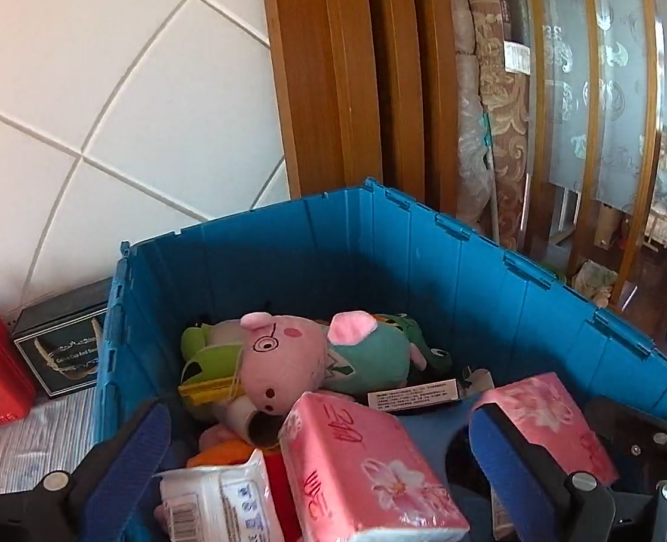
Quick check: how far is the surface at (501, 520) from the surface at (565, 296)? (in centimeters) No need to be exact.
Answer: They're about 20 centimeters apart.
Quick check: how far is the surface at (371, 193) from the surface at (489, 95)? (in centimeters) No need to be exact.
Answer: They're about 69 centimeters apart.
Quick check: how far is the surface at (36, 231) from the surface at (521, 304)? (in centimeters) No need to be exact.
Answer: They're about 84 centimeters apart.
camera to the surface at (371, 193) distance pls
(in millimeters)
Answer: That's 563 millimeters.
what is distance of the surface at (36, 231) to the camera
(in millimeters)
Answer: I'd estimate 575 millimeters.
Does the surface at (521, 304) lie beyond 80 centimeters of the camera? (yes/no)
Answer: No
